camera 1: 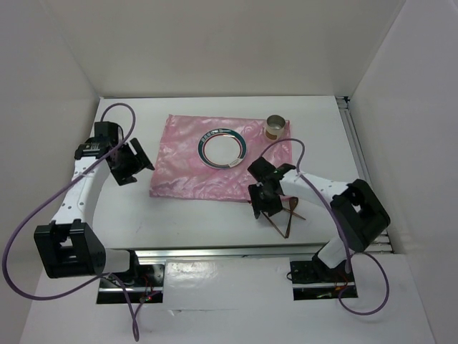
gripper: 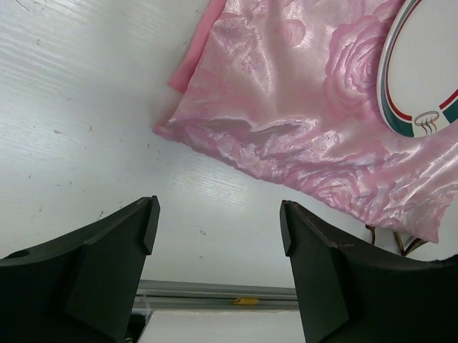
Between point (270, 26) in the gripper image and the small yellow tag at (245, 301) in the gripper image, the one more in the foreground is point (270, 26) in the gripper image.
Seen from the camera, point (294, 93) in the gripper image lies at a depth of twenty-nine centimetres.
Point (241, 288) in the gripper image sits forty-three centimetres from the camera.
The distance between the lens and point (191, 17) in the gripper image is twenty-three centimetres.
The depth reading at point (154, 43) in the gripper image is twenty-three centimetres.
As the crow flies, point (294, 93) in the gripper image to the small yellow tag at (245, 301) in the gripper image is thirty-three centimetres.
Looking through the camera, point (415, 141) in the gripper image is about thirty-seven centimetres away.
